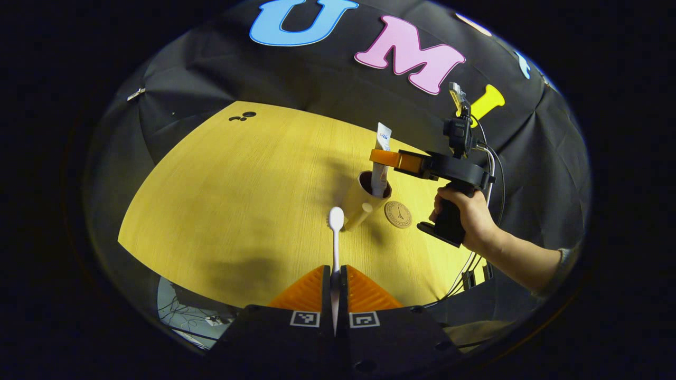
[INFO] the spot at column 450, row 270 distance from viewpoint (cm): 36.4
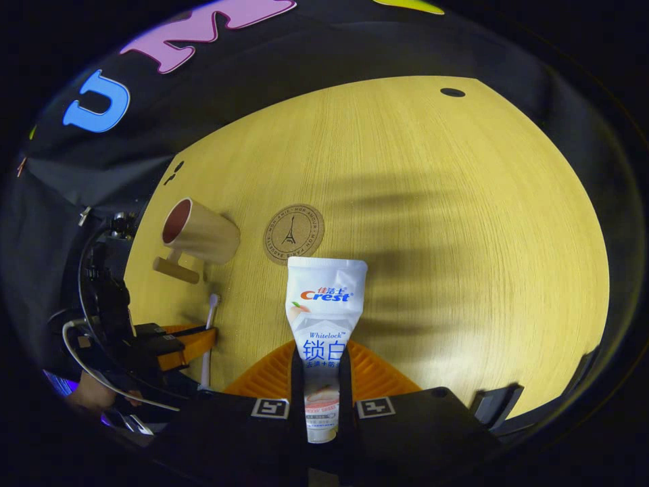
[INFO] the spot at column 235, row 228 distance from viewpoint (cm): 32.7
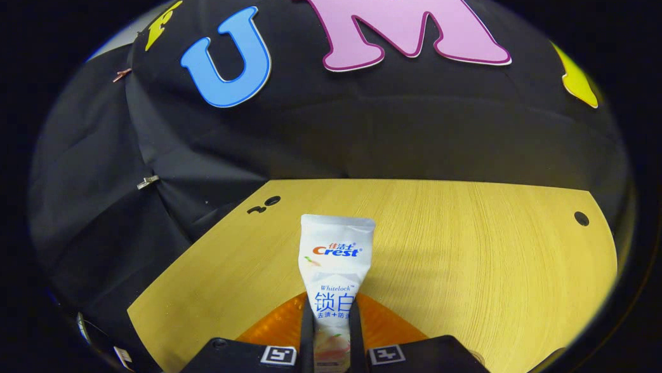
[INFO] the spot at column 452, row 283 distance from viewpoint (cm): 21.2
